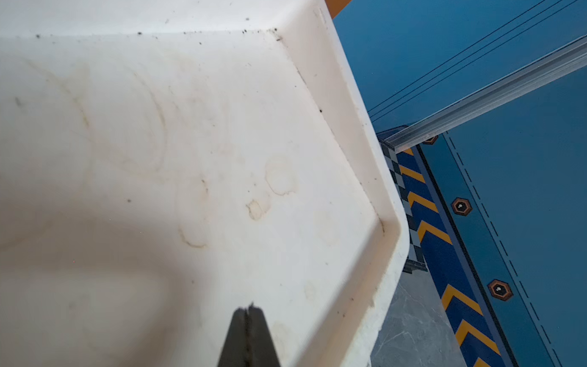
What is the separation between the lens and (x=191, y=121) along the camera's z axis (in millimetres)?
124

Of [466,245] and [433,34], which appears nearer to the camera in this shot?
[433,34]

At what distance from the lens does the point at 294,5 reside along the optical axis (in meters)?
0.189

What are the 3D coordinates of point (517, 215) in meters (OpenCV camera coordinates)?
(0.512, 0.064, 0.754)

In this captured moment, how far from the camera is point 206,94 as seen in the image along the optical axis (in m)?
0.134

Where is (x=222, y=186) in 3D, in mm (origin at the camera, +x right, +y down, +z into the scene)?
(-34, 1, 129)

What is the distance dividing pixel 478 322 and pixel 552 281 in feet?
0.588

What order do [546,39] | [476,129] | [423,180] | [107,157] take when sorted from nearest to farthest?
[107,157] < [546,39] < [476,129] < [423,180]

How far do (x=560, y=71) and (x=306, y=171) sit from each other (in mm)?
787

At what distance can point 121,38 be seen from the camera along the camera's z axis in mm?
107

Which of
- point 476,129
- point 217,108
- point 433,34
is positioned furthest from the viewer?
point 476,129

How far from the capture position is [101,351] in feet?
0.289

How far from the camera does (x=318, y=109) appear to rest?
0.213 meters

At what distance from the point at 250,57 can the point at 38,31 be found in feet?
0.349

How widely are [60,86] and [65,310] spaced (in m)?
0.070

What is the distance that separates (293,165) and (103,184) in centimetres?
10.4

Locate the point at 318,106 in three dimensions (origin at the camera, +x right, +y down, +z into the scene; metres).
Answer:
(0.017, -0.054, 0.212)

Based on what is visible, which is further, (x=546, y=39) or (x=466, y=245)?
(x=466, y=245)

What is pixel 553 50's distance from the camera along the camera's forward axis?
0.666 m

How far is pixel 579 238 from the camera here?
0.695 meters

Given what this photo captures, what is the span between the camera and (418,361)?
24.36 inches

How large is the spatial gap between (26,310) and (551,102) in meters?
0.936

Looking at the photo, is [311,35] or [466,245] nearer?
[311,35]
